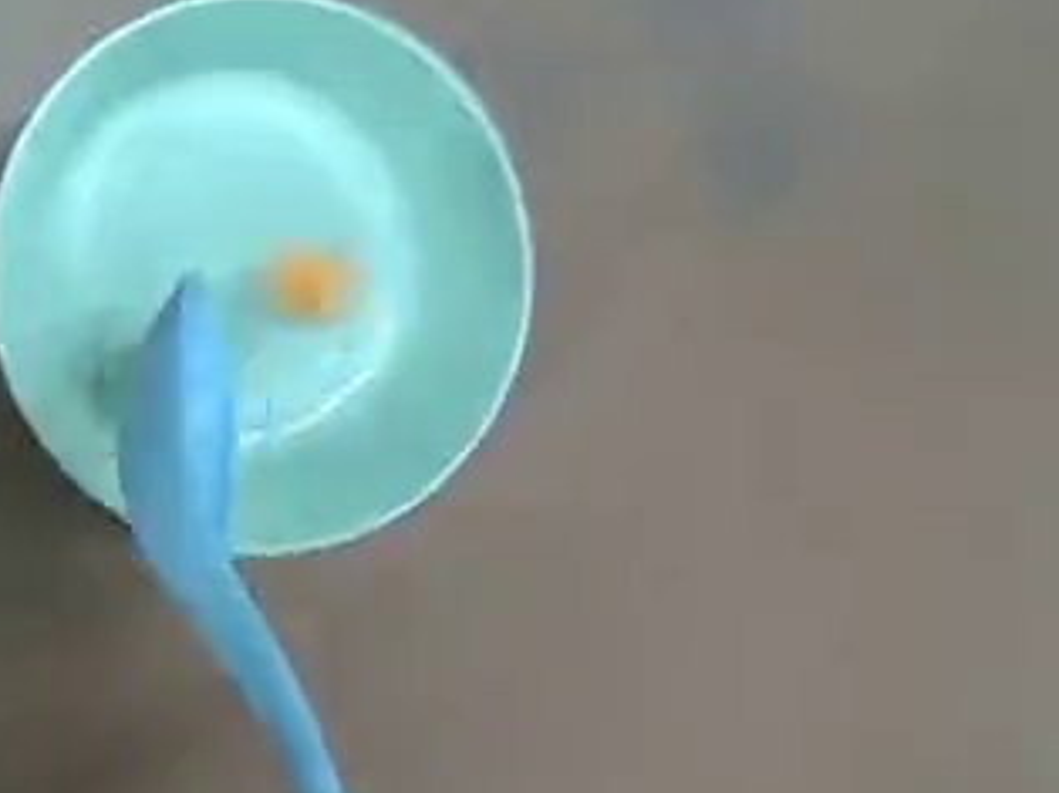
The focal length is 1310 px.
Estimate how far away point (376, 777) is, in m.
0.375
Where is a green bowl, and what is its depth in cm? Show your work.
Location: (244, 129)
Edges: (0, 182), (520, 351)
Size in the image = √((520 - 0)² + (351 - 182)²) = 547 px
True size ≈ 11.9 cm
Depth = focal length × true size / size in the image = 1310 × 11.9 / 547 = 28.5 cm
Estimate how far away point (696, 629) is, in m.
0.400
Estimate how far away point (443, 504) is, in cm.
35.9
